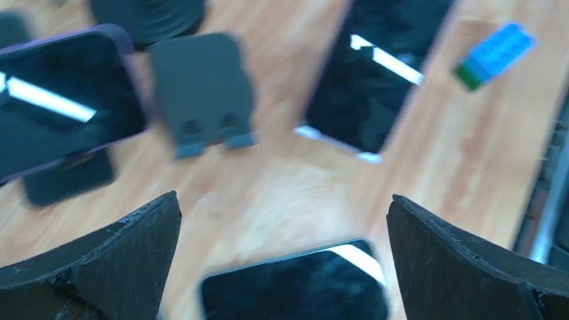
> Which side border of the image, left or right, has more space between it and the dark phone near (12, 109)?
Right.
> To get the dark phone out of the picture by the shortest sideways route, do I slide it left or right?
Left.
